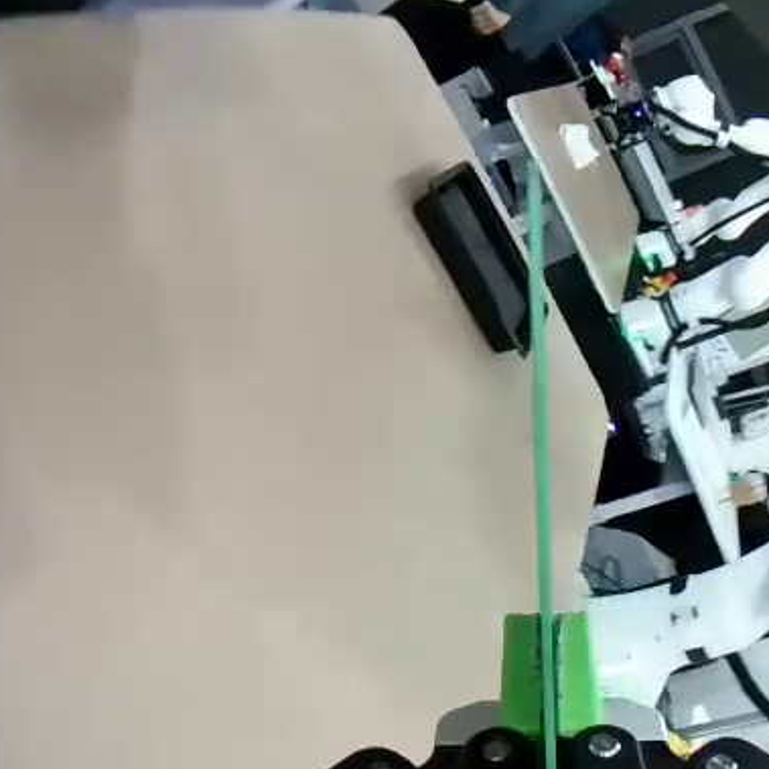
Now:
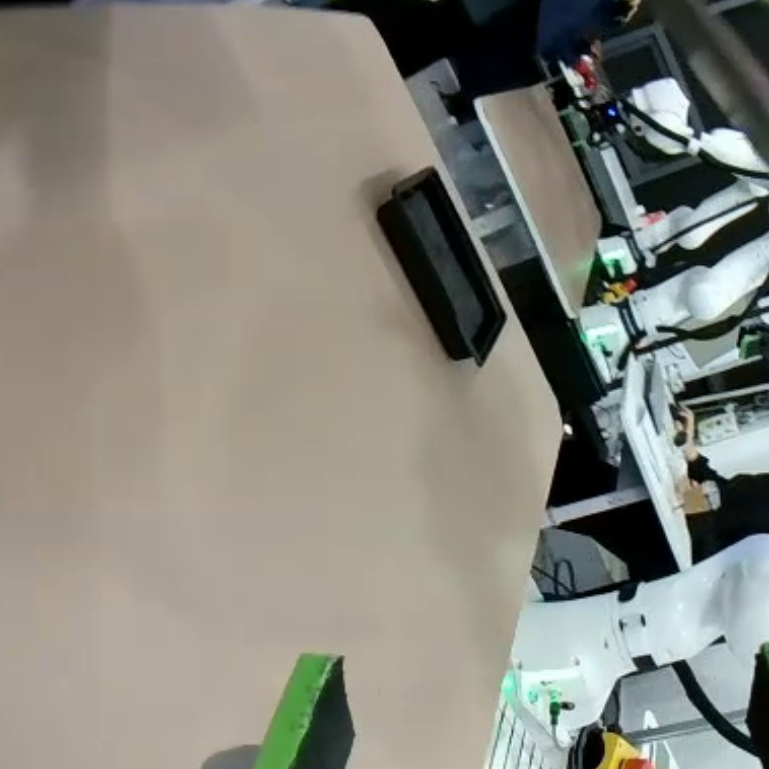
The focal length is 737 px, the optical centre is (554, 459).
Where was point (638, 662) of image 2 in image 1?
[690, 655]
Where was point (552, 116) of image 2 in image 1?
[586, 115]
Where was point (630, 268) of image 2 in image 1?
[669, 262]
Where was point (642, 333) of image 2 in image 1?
[683, 326]
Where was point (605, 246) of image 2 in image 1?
[644, 241]
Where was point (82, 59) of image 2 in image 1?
[107, 62]
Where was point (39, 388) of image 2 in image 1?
[74, 387]
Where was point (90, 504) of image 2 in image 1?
[129, 502]
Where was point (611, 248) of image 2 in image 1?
[650, 243]
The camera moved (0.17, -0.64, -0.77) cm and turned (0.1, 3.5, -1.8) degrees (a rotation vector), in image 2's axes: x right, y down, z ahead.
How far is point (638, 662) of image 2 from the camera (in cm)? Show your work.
In image 1: (690, 655)
Lens distortion: small
Without the rotation = (690, 655) rotated by (-0.1, -3.5, 1.8) degrees = (638, 658)
Disparity in y = 658 − 662 = -4 px, too small to triangulate
Depth ≈ 94.0 cm
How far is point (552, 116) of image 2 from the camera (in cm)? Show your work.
In image 1: (586, 115)
Lens distortion: too large to triangulate
Depth ≈ 251.5 cm
